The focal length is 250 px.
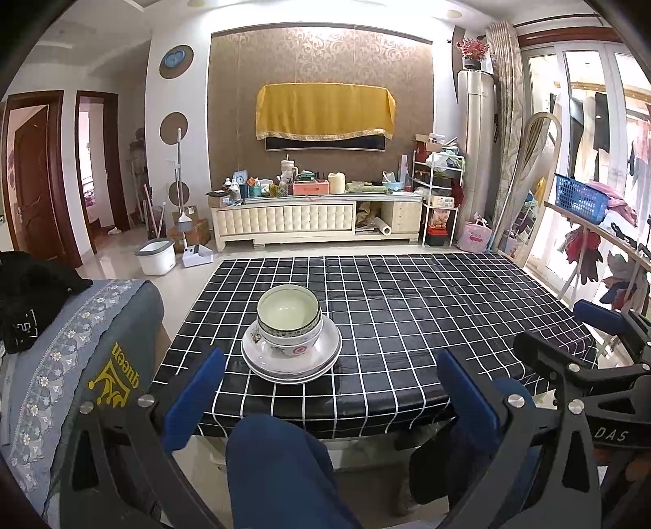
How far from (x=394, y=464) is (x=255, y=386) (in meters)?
0.476

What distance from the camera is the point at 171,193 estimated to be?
1911mm

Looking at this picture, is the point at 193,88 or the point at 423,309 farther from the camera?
the point at 193,88

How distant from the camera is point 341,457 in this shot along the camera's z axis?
1.733 ft

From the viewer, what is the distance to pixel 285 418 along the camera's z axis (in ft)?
1.090

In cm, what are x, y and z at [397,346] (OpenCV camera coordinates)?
(13.6, 14.7, 47.0)

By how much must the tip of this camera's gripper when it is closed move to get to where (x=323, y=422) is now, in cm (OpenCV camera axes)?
(-0.9, 19.6, 20.7)

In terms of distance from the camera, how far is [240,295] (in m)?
0.625

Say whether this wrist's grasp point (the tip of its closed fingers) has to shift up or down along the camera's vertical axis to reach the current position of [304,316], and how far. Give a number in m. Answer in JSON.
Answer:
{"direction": "down", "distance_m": 0.033}

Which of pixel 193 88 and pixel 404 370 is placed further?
pixel 193 88

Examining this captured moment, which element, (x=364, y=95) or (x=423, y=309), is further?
(x=364, y=95)

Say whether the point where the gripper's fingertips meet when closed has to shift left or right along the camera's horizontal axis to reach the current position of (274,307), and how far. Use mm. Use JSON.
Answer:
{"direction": "left", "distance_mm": 90}

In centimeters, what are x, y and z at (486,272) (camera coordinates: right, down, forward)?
(54.9, -0.5, 75.2)

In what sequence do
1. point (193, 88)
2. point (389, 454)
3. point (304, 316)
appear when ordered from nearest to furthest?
1. point (304, 316)
2. point (389, 454)
3. point (193, 88)

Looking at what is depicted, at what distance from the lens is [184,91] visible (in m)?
1.479

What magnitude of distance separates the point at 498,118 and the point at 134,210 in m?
4.539

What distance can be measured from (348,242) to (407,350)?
163.4 cm

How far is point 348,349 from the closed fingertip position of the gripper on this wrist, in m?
0.357

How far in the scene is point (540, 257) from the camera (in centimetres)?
161.6

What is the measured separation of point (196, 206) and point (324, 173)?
120.6cm

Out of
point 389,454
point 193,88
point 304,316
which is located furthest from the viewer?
point 193,88

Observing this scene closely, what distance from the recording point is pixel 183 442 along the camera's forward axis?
0.065m

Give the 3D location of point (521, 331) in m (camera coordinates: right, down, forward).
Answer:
(0.480, 0.146, 0.476)

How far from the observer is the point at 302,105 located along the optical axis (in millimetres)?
1677

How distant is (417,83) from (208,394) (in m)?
2.550

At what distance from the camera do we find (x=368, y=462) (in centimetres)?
52.0

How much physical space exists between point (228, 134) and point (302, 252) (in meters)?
1.238
